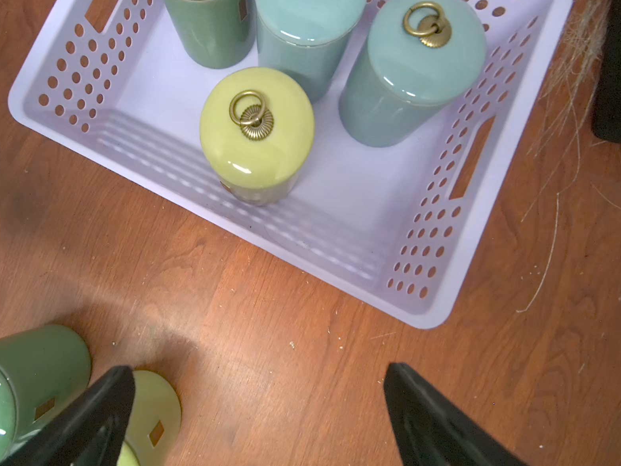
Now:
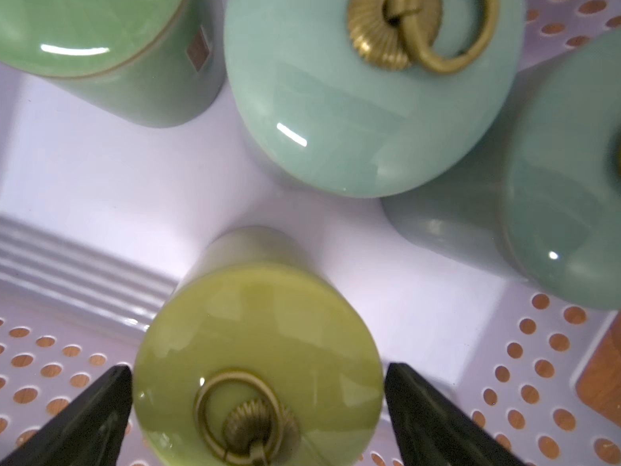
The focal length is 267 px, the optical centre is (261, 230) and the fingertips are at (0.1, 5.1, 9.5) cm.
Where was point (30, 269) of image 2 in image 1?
[125, 141]
